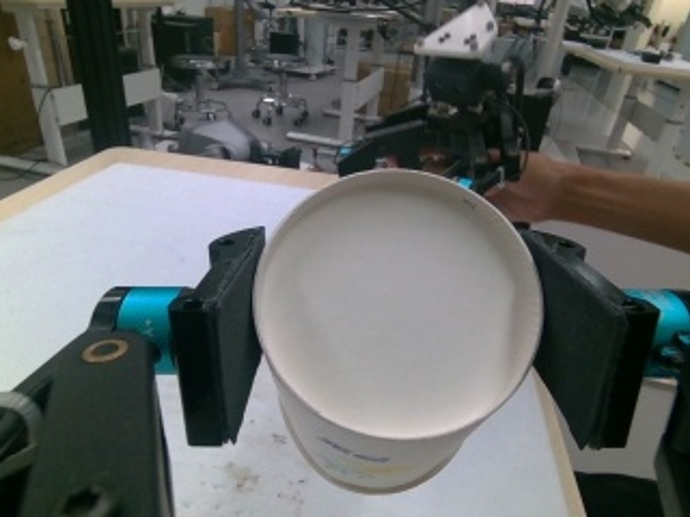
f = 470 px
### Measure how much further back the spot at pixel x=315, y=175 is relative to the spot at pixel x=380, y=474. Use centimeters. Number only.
60.0

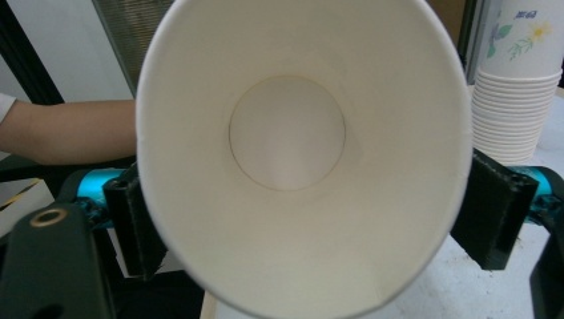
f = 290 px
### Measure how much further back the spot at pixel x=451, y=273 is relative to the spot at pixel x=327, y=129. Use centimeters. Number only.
12.8

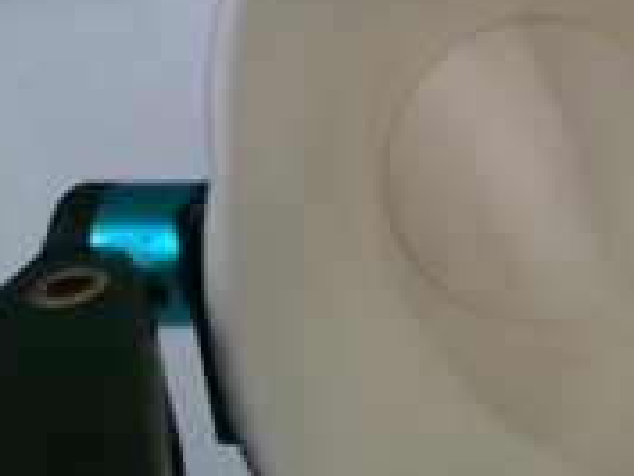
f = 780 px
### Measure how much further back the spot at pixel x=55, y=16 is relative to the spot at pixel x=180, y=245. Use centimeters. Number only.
19.1

